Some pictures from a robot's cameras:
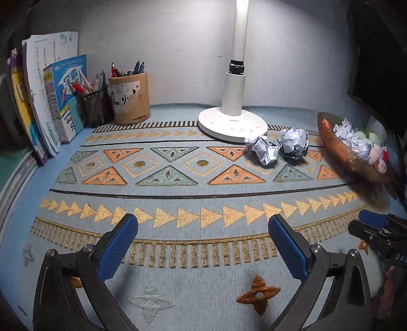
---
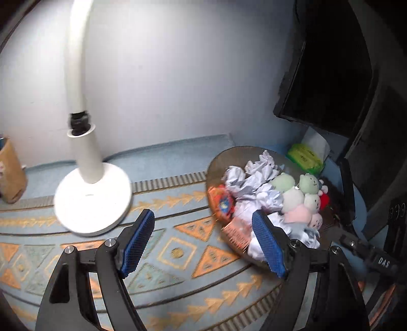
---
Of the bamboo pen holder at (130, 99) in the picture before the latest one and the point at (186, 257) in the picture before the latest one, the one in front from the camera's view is the point at (186, 257) in the picture before the latest one.
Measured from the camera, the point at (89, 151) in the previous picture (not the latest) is 0.265 m away.
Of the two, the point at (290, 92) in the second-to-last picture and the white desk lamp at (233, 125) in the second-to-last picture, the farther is the point at (290, 92) in the second-to-last picture.
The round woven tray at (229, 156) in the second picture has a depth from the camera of 0.306 m.
